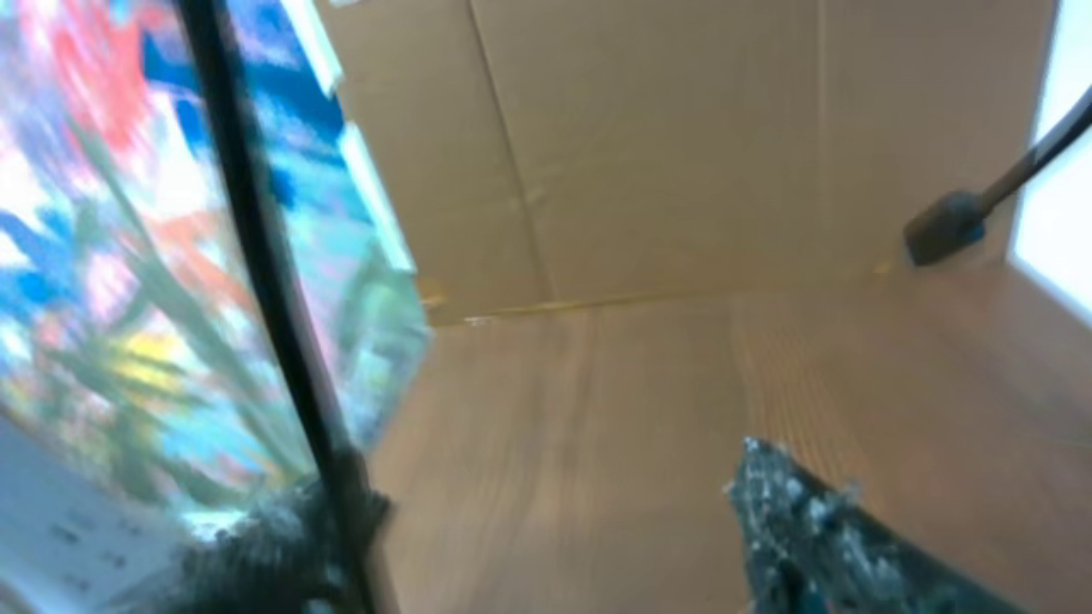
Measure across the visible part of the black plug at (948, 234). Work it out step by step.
True size ≈ 6.7 cm
Opposite edges: (933, 205), (957, 251)
Size in the image = √((957 − 933)² + (251 − 205)²) = 52 px
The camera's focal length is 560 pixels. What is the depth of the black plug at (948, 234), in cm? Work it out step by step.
Depth = focal length × true size ÷ size in the image = 560 × 6.7 ÷ 52 = 72.2 cm
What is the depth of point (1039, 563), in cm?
38.9
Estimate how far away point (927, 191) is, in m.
0.68
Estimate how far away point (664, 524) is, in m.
0.49
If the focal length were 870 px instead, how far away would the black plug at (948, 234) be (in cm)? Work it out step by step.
Depth = focal length × true size ÷ size in the image = 870 × 6.7 ÷ 52 = 112.1 cm
